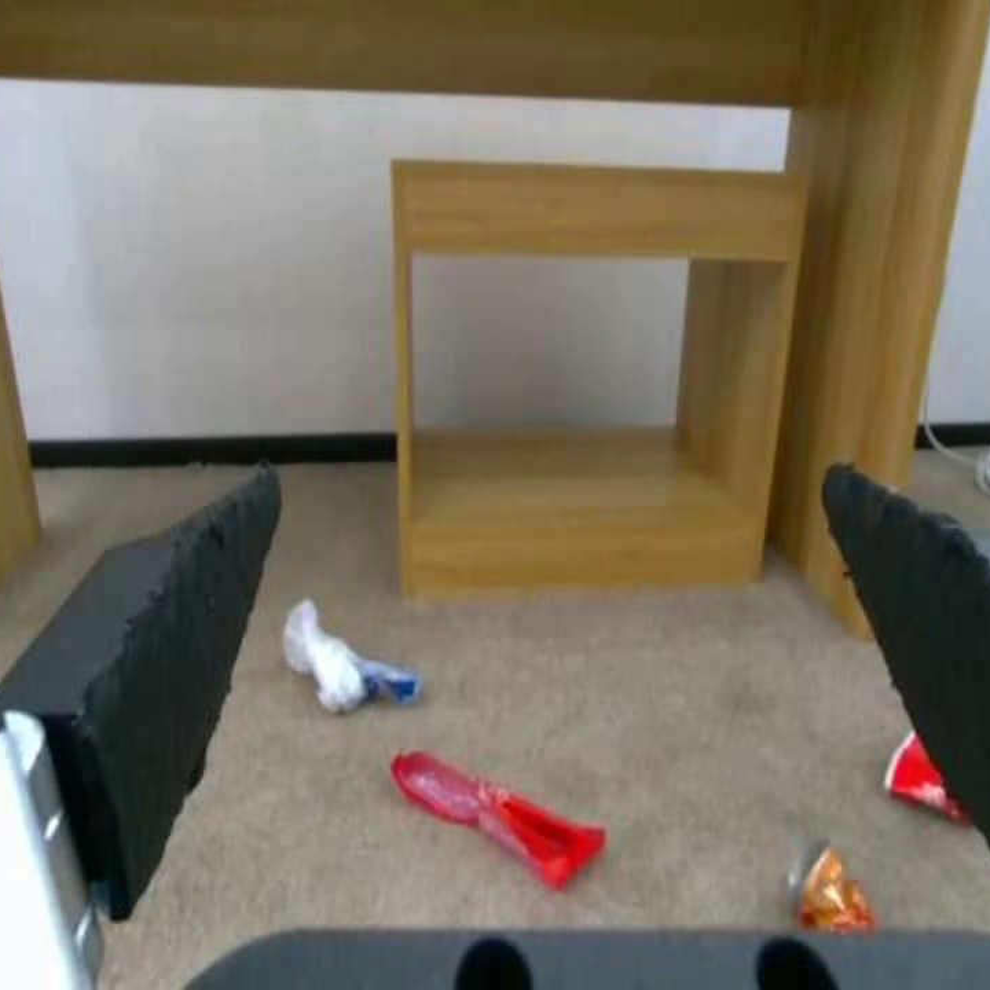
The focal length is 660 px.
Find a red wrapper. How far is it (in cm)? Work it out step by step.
Pixel: (499, 817)
Endpoints: (393, 781), (590, 862)
Apparent size = sqrt((590 - 393)**2 + (862 - 781)**2) = 213 px
True size ~ 21.5 cm
Distance = focal length * true size / apparent size = 660 * 21.5 / 213 = 66.6 cm
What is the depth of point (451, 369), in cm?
143.2
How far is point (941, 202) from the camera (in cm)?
80.1
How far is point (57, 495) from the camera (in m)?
1.286
